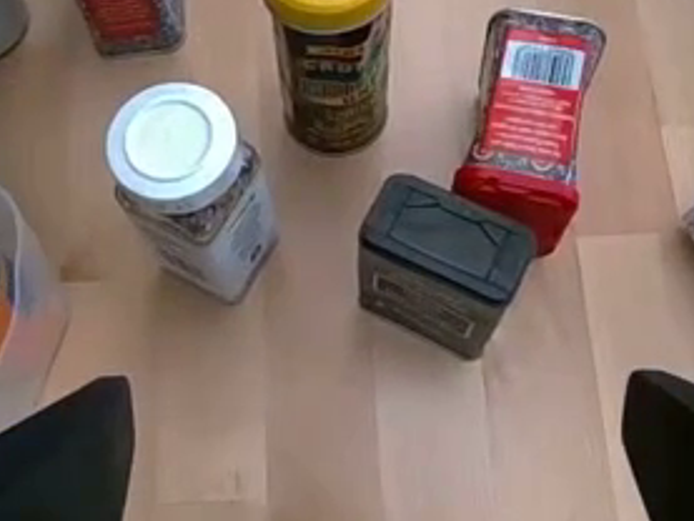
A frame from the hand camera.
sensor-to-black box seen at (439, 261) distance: 284 mm
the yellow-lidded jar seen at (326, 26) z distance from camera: 295 mm
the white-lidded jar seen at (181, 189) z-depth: 266 mm
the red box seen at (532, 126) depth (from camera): 317 mm
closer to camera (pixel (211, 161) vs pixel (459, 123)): Pixel (211, 161)
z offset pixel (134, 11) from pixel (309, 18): 85 mm
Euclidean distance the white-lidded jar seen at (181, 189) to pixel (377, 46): 104 mm
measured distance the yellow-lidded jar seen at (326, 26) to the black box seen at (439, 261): 94 mm
